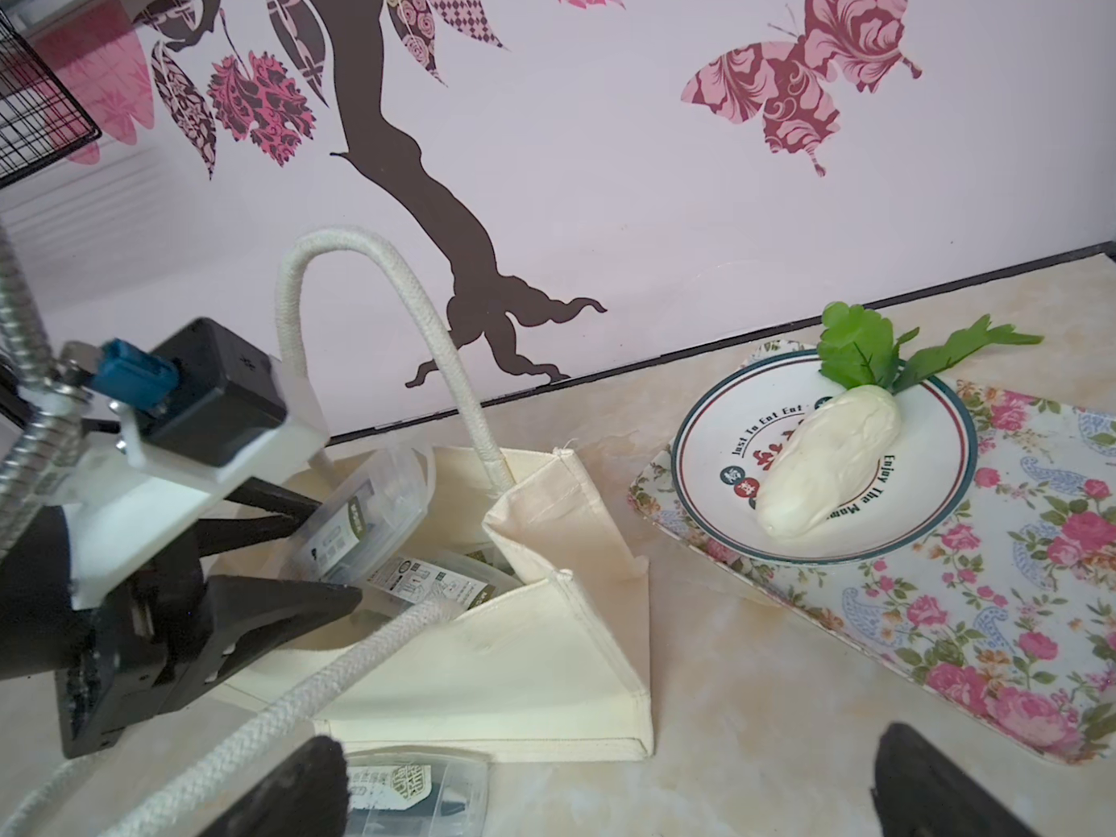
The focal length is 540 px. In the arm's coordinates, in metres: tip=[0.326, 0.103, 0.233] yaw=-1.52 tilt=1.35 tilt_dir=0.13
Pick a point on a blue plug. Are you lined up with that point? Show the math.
Blue plug: pixel (133, 379)
Where the gripper would land if lowered vertically: below the picture
Offset right in the picture ≈ -0.123 m
Offset up in the picture ≈ 0.088 m
Picture right, in the arm's axes = (cos(yaw), sin(yaw)) = (cos(-1.52), sin(-1.52)) = (0.051, -0.999)
Picture up, in the arm's axes = (-sin(yaw), cos(yaw)) = (0.999, 0.051)
Move = offset right × picture right + offset up × picture up = -0.123 × (0.051, -0.999) + 0.088 × (0.999, 0.051) = (0.082, 0.127) m
New position = tip + move = (0.326, 0.103) + (0.082, 0.127) = (0.408, 0.230) m
Distance to move = √(0.082² + 0.127²) = 0.151 m
Lined up (within 0.02 m)? 0.151 ≥ 0.02, so no
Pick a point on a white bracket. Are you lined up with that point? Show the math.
White bracket: pixel (192, 485)
Where the gripper would land if lowered vertically: below the picture
Offset right in the picture ≈ -0.133 m
Offset up in the picture ≈ 0.085 m
Picture right, in the arm's axes = (cos(yaw), sin(yaw)) = (cos(-1.52), sin(-1.52)) = (0.051, -0.999)
Picture up, in the arm's axes = (-sin(yaw), cos(yaw)) = (0.999, 0.051)
Move = offset right × picture right + offset up × picture up = -0.133 × (0.051, -0.999) + 0.085 × (0.999, 0.051) = (0.078, 0.137) m
New position = tip + move = (0.326, 0.103) + (0.078, 0.137) = (0.404, 0.240) m
Distance to move = √(0.078² + 0.137²) = 0.158 m
Lined up (within 0.02 m)? 0.158 ≥ 0.02, so no
